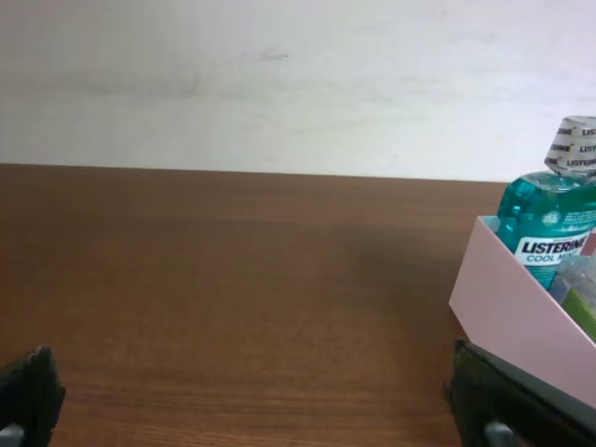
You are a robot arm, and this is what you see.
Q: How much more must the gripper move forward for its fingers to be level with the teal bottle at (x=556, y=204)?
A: ~7.0 inches.
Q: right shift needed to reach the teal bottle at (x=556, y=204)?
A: Yes.
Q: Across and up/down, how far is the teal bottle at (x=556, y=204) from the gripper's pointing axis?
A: Right by 7.9 inches, down by 1.3 inches.
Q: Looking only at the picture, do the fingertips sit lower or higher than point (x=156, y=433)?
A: Higher.
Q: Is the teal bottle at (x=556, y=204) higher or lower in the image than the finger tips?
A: Higher.
